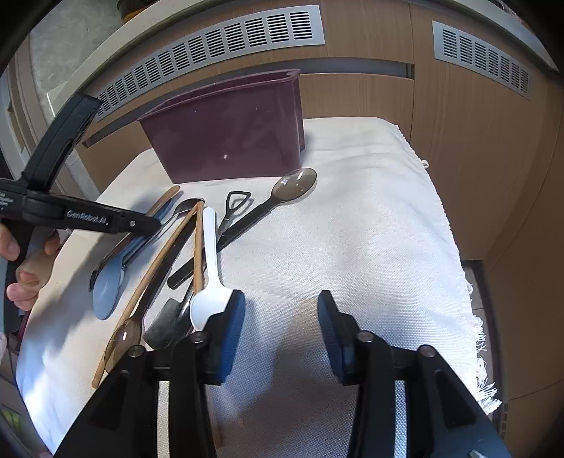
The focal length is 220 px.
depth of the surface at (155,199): 9.7 inches
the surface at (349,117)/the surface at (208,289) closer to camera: The surface at (208,289)
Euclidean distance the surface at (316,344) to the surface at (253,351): 1.4 inches
